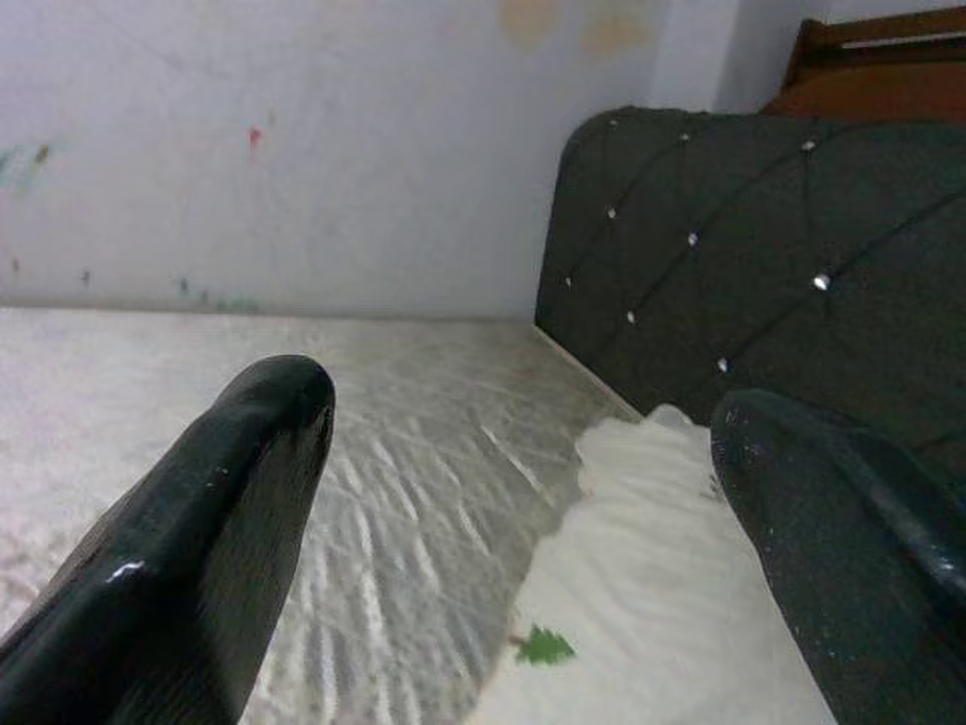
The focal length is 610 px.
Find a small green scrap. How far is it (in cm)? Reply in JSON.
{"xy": [545, 648], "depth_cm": 48.8}
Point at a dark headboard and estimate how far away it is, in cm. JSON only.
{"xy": [699, 310], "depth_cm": 104.4}
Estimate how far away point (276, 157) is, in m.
1.307
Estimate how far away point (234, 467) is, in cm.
6.8
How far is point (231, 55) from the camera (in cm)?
120.9
